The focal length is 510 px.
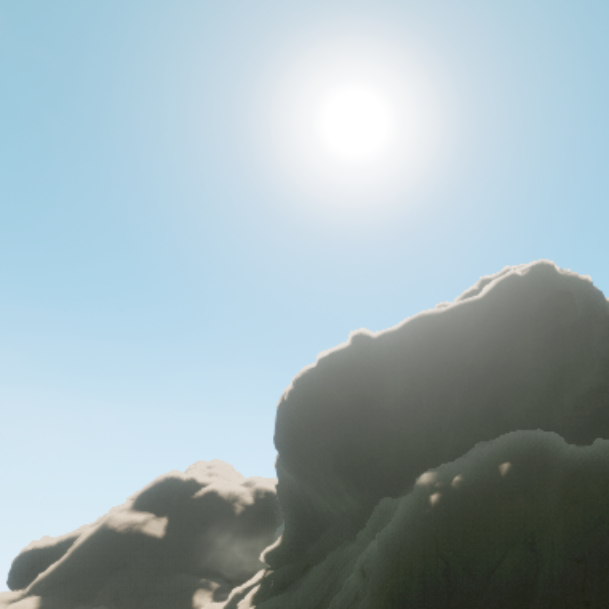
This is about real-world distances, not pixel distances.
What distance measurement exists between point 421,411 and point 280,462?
64.4ft

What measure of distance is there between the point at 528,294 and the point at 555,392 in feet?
34.4

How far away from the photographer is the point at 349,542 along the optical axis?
151 feet

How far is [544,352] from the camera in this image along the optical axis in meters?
45.0

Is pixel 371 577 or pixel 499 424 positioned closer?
pixel 371 577

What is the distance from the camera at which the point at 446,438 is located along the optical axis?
44510 mm

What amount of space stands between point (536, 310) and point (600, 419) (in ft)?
38.8

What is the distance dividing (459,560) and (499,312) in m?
28.9

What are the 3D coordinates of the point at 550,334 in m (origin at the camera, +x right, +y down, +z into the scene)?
(23.31, 3.03, 45.12)

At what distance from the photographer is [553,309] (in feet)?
152

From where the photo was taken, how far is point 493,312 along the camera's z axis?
158 ft

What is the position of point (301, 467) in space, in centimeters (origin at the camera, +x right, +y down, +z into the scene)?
(-8, 1847, 5579)

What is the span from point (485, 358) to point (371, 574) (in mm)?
24629

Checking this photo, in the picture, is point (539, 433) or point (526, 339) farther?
point (526, 339)

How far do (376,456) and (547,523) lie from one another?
2428cm

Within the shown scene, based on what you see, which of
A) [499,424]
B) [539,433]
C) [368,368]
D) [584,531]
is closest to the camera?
[584,531]

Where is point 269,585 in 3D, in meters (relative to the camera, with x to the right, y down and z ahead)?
(-3.63, 30.79, 53.46)

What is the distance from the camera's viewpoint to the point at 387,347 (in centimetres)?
5224

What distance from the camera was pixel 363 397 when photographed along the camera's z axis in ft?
168

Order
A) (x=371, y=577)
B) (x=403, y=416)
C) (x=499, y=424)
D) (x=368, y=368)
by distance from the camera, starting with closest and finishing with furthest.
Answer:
(x=371, y=577)
(x=499, y=424)
(x=403, y=416)
(x=368, y=368)

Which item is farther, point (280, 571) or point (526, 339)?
point (280, 571)

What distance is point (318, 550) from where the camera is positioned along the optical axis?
52091mm

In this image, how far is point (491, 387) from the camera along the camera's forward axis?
43231 millimetres
